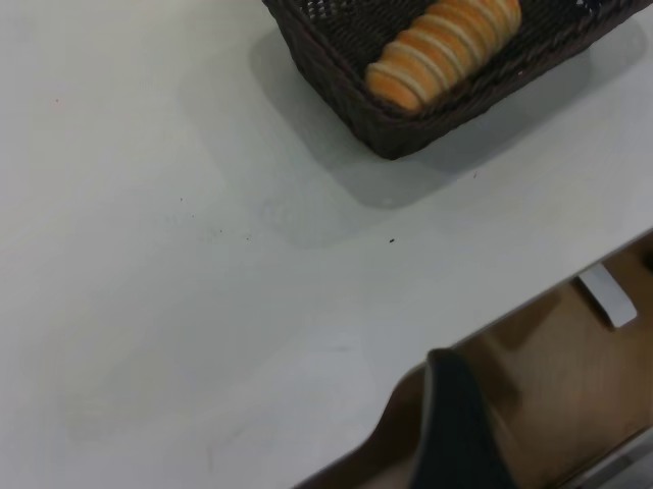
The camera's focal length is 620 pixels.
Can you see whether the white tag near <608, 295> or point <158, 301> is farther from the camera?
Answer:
The white tag near <608, 295>.
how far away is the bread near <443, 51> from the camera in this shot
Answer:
~45.5 centimeters.
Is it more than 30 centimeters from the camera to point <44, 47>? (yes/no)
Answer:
Yes.
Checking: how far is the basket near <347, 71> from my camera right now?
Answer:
~40.0 centimeters.
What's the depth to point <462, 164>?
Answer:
~49.1 centimeters.
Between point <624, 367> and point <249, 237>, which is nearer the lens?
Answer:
Point <249, 237>.
